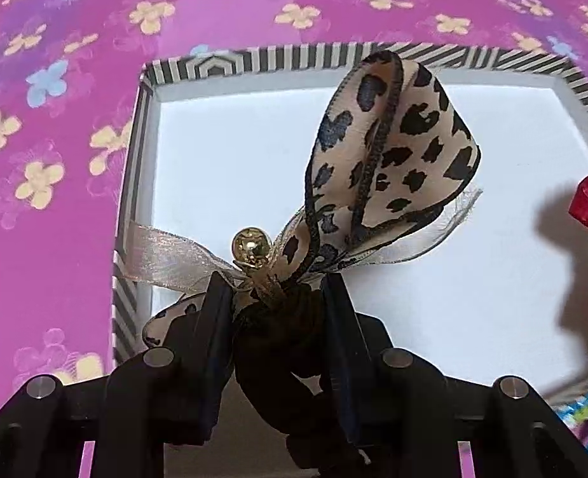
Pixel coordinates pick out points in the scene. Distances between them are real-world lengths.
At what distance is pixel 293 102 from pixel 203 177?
78mm

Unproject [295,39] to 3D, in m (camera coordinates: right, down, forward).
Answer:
(0.003, -0.155, 0.278)

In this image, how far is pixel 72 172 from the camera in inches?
8.38

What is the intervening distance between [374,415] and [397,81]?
71 millimetres

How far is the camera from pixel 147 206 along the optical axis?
0.630 feet

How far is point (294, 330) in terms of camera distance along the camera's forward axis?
11.1 centimetres

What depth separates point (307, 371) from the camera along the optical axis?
113 mm

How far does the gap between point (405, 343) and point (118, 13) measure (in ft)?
1.166

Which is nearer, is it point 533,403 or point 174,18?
point 533,403

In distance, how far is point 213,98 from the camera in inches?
9.37

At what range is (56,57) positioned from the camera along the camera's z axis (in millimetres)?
264

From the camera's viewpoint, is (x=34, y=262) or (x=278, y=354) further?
(x=34, y=262)

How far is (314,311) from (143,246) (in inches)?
2.69

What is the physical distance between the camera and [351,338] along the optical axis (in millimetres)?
88

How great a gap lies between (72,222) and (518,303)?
25.0cm

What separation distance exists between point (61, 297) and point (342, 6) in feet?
1.044

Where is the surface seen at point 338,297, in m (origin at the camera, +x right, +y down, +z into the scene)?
(0.012, 0.016, 0.105)

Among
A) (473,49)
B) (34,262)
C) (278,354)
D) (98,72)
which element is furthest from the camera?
(98,72)

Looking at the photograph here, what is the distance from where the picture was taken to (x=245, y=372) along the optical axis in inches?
4.43

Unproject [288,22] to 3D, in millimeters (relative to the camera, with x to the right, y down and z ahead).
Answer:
(-3, -178, 289)

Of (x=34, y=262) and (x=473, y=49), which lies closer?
(x=34, y=262)

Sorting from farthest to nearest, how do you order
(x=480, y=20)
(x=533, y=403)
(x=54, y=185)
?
(x=480, y=20)
(x=54, y=185)
(x=533, y=403)

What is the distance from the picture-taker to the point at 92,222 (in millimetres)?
198
